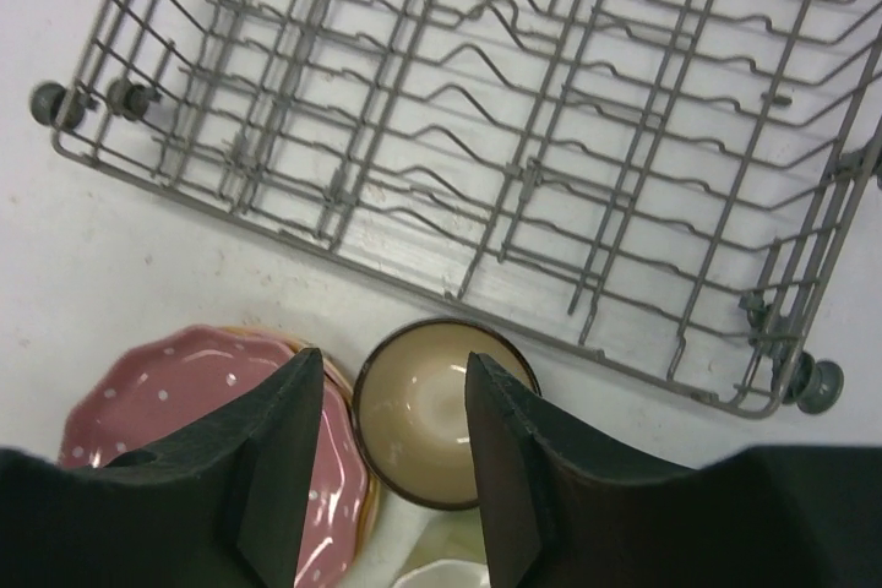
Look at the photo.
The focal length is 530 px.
[request] is the dark brown bowl at x=408, y=392 left or right of the dish rack at x=588, y=165 in this picture?
[reply] left
[request] To place the dish rack at x=588, y=165 at the pink plate at x=178, y=376, which direction across the image would it travel, left or right?
[reply] left
[request] Down or up in the picture: which way must the pink plate at x=178, y=376 go to end up at the dish rack at x=588, y=165?
[reply] up
[request] In this photo, which way must the dish rack at x=588, y=165 travel vertically to reach the dark brown bowl at x=408, y=392: up or down?
[reply] down
